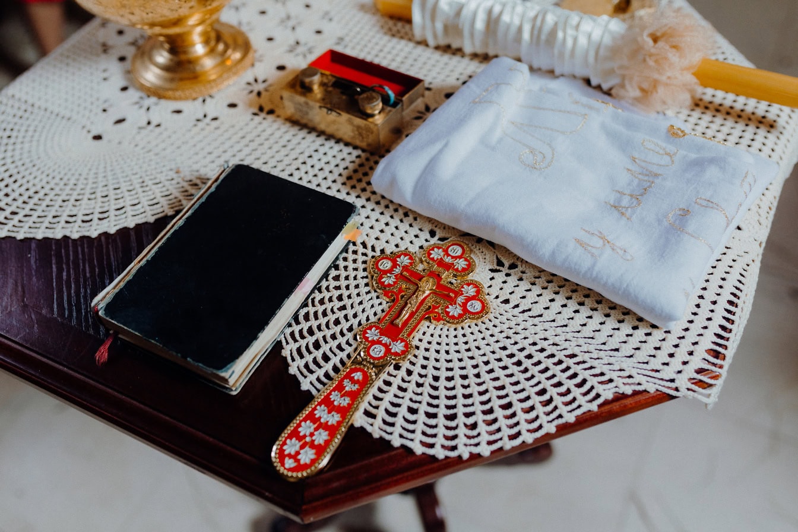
Measured from the camera, the surface at x=568, y=211 is 68.1 cm away.
As far as I can tell, the surface at x=354, y=21 is 91.0 cm from the camera.
The estimated depth of the gold box from the camera is 77.3 cm.
Comparing how far the black book and the gold pedestal stand at x=190, y=62 are from the camera, the nearer is the black book.
From where the picture was taken, the embroidered white towel is about 69.8 cm away.
The estimated depth of the surface at x=343, y=256 from the camera is 69.9 cm.
In camera coordinates, the surface at x=610, y=65 has a depth of 78.4 cm.
